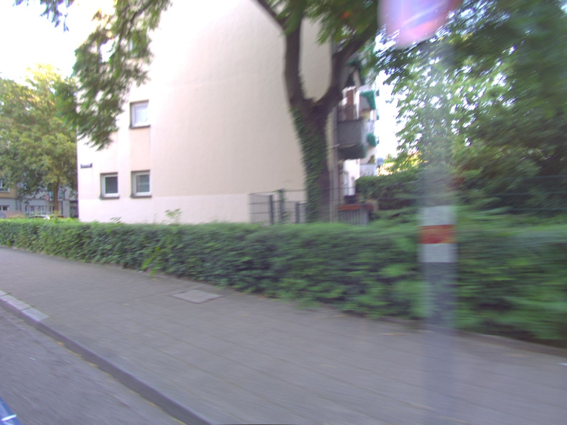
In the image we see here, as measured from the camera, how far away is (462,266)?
156 inches

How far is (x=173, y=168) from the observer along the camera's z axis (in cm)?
1353

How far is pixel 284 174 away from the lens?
12300mm

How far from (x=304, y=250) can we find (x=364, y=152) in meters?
8.07

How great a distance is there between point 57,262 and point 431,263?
10.8 metres

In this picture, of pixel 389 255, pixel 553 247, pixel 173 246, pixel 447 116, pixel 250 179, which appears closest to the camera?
pixel 447 116

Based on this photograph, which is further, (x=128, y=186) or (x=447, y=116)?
(x=128, y=186)

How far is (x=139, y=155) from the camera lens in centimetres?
1396

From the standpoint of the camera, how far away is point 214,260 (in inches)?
242

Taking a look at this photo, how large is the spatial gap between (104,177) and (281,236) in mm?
11925

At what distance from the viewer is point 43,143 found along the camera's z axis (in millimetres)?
26993

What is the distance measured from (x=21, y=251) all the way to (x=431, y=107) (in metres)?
16.8

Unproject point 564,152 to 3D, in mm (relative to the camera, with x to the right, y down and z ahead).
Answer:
(9633, -2018, 12832)

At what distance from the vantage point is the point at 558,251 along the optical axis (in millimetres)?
3553

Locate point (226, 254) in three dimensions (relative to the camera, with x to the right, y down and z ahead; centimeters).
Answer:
(-98, 70, 599)

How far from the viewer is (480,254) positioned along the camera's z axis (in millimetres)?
3819

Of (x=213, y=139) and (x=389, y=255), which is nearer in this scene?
(x=389, y=255)

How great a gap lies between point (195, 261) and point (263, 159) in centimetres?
667

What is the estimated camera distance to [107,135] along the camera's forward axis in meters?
8.74

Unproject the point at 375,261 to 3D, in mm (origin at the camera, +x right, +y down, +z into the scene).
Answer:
(1117, 588, 4406)

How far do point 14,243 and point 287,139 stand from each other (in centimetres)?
1236

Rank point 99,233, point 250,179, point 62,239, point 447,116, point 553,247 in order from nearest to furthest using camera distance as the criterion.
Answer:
point 447,116 → point 553,247 → point 99,233 → point 62,239 → point 250,179

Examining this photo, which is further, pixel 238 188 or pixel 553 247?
pixel 238 188
